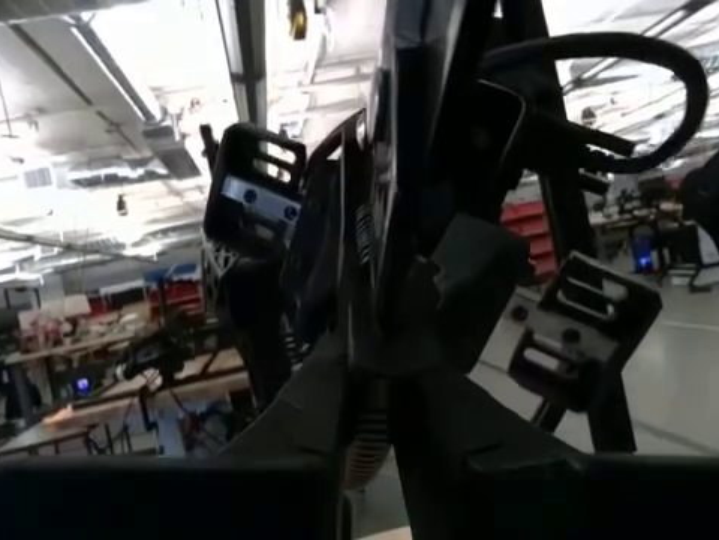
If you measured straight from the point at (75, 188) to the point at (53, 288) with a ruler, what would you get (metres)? The distance of the point at (75, 188) from the point at (53, 288) is about 1.11 metres.
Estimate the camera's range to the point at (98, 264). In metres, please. The z-distance from the camera to the point at (98, 264) is 5.13 metres.
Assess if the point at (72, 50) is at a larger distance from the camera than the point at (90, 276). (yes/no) No.
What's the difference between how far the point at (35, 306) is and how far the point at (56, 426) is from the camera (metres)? The difference in camera distance, the point at (35, 306) minus the point at (56, 426), is 3.00 metres.
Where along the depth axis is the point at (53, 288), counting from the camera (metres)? The camera depth at the point at (53, 288) is 5.02 metres.
